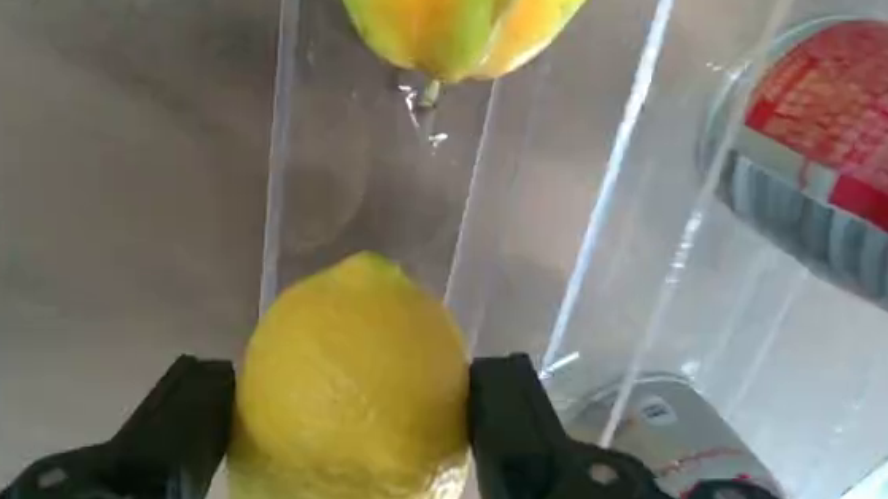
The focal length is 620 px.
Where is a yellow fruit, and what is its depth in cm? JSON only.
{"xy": [348, 444], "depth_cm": 11.6}
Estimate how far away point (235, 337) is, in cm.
23.3
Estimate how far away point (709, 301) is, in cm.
28.1
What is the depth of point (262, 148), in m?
0.203
